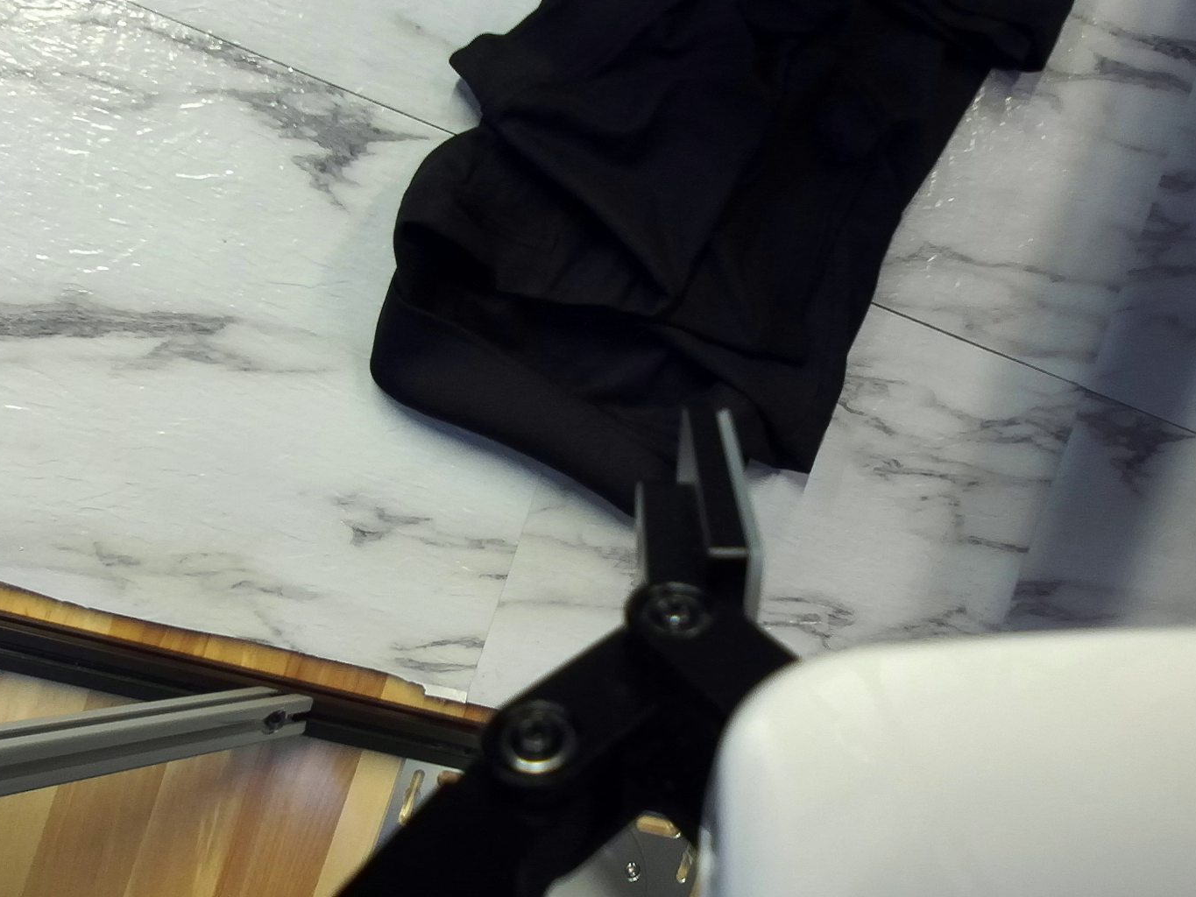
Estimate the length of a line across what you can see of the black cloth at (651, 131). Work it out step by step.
True size ≈ 24.1 cm
Edge pixels: (469, 44), (887, 244)
Size in pixels = sqrt((887 - 469)^2 + (244 - 44)^2) = 463 px
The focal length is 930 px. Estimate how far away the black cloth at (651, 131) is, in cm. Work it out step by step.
Depth = focal length * true size / size in pixels = 930 * 24.1 / 463 = 48.4 cm
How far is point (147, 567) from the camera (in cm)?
44.1
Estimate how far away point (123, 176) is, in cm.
41.9
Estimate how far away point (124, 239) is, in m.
0.42
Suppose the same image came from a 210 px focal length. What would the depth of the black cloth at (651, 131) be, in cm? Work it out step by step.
Depth = focal length * true size / size in pixels = 210 * 24.1 / 463 = 10.9 cm
